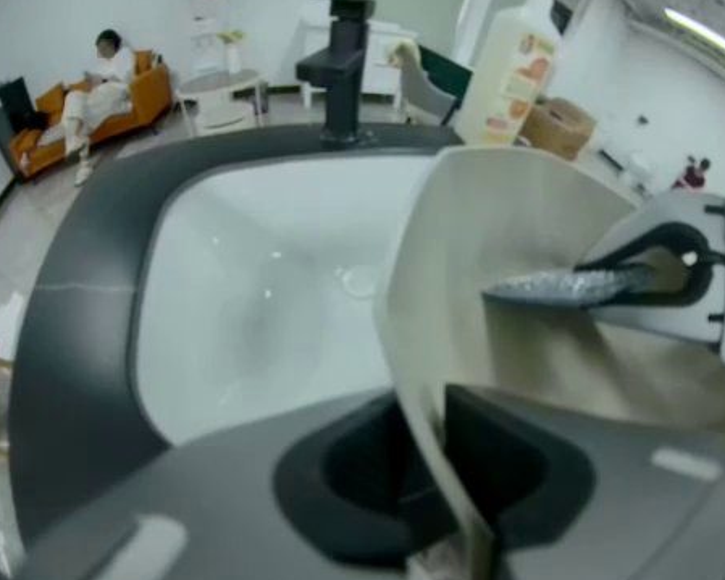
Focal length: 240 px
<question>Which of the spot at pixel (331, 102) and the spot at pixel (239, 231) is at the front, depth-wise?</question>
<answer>spot at pixel (331, 102)</answer>
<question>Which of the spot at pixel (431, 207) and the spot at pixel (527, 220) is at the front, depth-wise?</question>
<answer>spot at pixel (431, 207)</answer>
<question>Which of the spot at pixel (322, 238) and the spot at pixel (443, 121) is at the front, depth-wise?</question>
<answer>spot at pixel (322, 238)</answer>
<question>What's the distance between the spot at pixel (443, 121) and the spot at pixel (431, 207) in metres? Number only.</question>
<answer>1.171</answer>
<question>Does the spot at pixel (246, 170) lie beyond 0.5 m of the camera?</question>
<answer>No</answer>
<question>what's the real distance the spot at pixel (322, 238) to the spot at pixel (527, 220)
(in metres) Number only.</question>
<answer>0.254</answer>
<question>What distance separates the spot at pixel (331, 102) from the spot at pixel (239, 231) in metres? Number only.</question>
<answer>0.197</answer>
